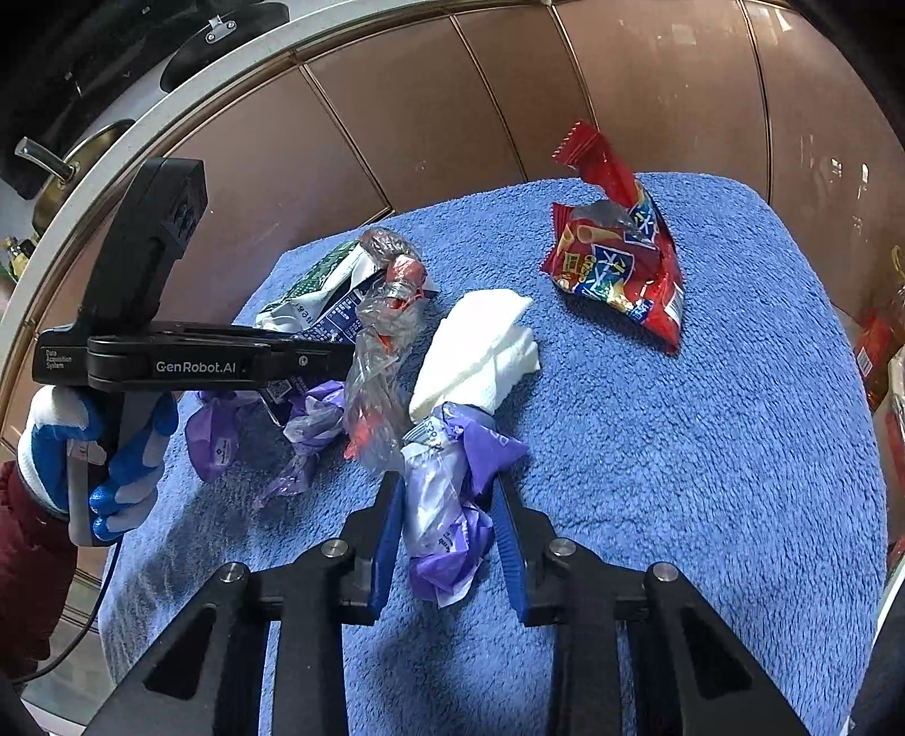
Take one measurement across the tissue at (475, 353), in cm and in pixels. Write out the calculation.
Physical span ~ 4.7 cm
Opposite edges: (424, 359), (537, 346)
Apparent span = sqrt((537 - 424)**2 + (359 - 346)**2) = 114 px
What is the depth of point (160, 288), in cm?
13.2
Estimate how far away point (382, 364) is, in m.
0.14
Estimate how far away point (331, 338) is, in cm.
18.9
